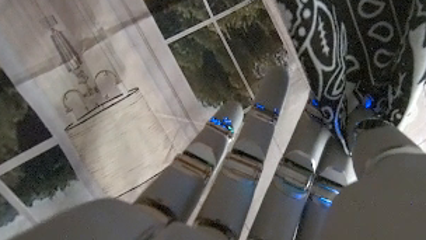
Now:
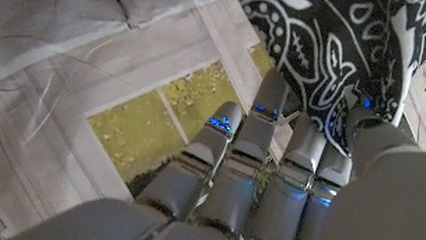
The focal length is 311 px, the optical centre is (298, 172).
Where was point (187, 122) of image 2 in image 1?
out of view
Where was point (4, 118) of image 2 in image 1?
out of view
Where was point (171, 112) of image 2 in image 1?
out of view
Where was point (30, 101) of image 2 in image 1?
out of view
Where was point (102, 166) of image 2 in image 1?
out of view
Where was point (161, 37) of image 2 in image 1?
out of view
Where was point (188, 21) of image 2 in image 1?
out of view
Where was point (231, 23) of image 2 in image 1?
out of view
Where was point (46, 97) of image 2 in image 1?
out of view
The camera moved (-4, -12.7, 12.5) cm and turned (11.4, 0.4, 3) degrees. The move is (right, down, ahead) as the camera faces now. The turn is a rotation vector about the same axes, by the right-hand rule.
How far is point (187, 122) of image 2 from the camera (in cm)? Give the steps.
In image 1: out of view, so can't triangulate
Estimated depth ≈ 35.7 cm
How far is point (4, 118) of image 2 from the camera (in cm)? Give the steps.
In image 1: out of view, so can't triangulate
Estimated depth ≈ 29.7 cm
